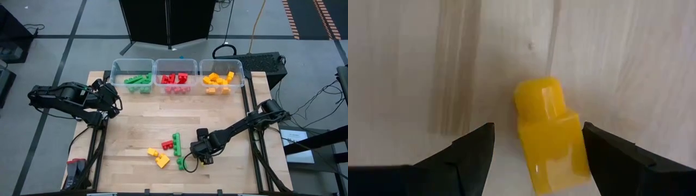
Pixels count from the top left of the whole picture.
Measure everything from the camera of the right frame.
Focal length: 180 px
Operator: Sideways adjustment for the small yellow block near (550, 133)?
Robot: 0.3 centimetres right.
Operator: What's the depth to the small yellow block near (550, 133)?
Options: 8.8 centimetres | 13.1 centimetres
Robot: 8.8 centimetres
